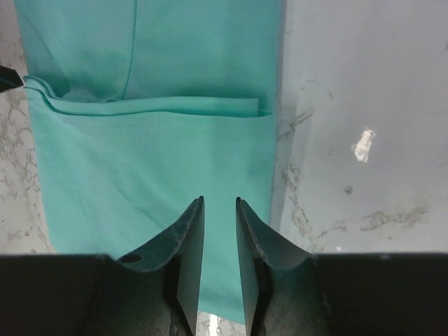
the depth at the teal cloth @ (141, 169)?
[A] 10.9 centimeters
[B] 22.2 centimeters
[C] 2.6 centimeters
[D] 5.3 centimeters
B

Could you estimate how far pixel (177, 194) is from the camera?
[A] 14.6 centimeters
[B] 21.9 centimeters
B

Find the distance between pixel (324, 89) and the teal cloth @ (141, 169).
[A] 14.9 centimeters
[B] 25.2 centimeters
A

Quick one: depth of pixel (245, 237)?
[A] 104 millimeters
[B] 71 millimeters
A

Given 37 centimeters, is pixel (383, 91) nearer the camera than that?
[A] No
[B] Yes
B

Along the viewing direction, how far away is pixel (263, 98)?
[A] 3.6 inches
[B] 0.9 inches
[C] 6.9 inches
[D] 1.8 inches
C

